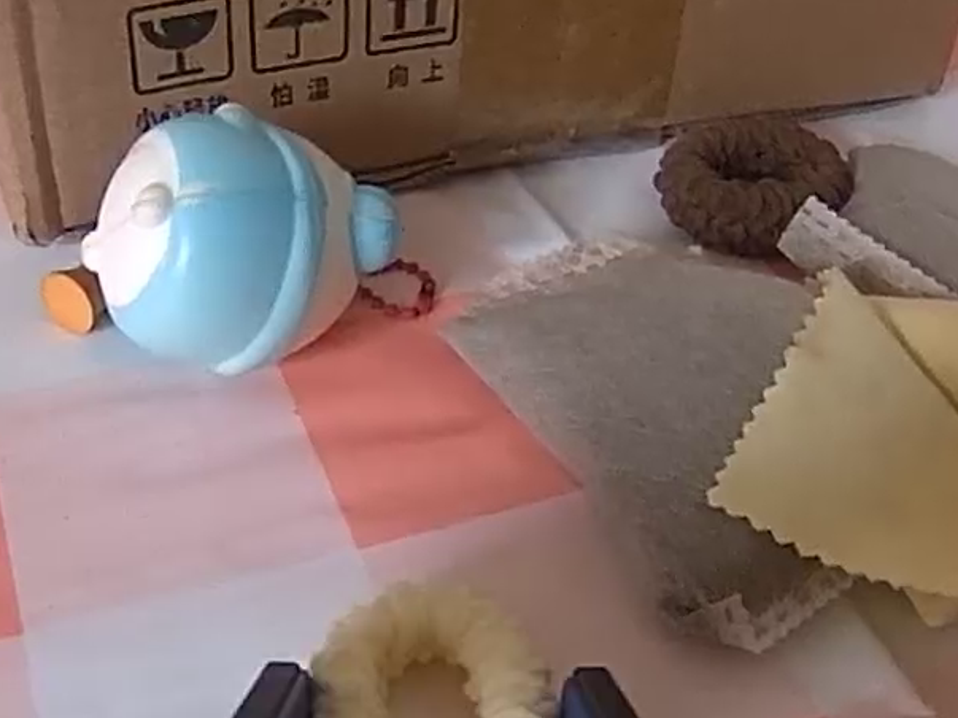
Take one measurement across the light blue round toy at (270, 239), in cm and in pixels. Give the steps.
Physical size: about 4.4 cm
Edges: (192, 366), (325, 152)
Size in pixels = sqrt((325 - 192)^2 + (366 - 152)^2) = 252 px
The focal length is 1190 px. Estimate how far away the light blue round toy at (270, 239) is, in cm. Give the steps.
Depth = focal length * physical size / size in pixels = 1190 * 4.4 / 252 = 20.8 cm
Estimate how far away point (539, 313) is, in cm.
21.9
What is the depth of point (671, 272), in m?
0.22
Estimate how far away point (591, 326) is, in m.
0.21
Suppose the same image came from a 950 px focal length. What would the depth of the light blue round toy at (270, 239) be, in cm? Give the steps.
Depth = focal length * physical size / size in pixels = 950 * 4.4 / 252 = 16.6 cm
